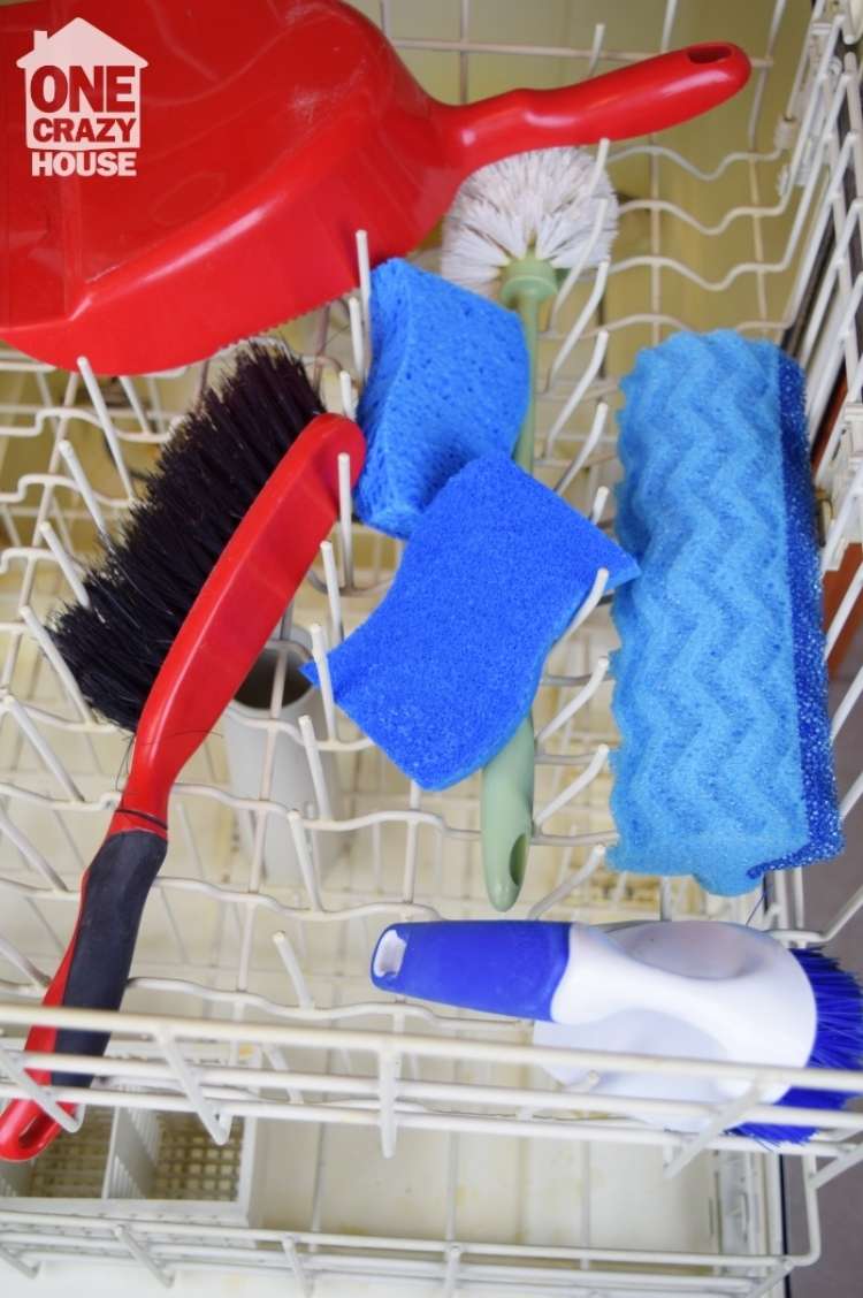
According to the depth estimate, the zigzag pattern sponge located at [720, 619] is 24.7 inches from the camera.
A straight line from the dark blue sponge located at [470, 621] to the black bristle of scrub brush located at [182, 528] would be 4.6 inches long.
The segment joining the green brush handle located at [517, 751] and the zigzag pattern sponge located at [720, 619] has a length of 3.1 inches.
